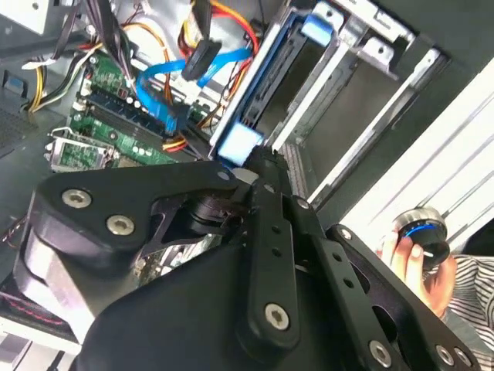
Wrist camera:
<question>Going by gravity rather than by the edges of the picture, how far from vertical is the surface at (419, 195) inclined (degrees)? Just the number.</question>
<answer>90</answer>
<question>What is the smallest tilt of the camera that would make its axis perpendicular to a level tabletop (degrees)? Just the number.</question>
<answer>31</answer>
